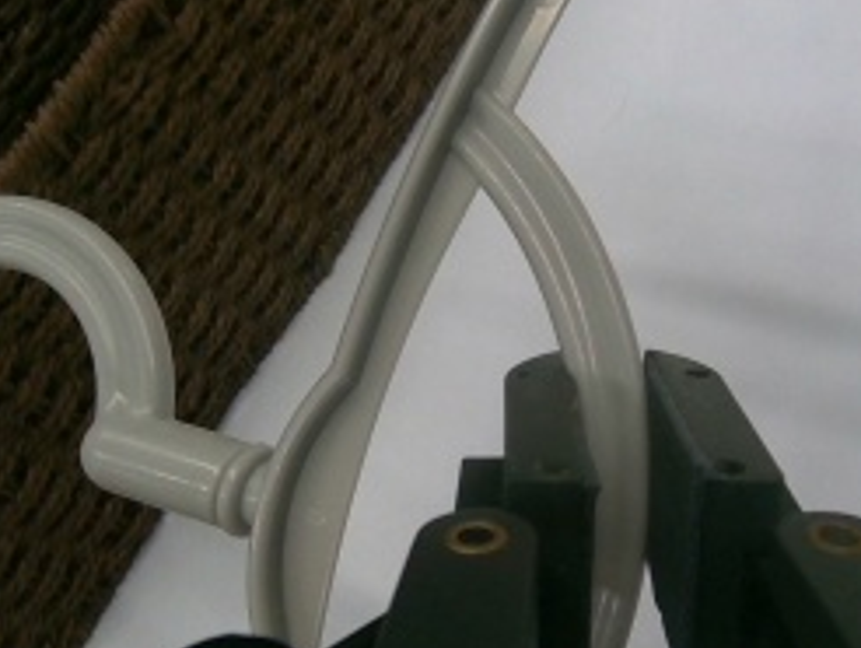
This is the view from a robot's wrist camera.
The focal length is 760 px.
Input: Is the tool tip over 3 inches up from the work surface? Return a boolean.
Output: true
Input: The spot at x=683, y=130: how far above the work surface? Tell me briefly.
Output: Its height is 0.0 inches.
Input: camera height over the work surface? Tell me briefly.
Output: It's 8.8 inches up.
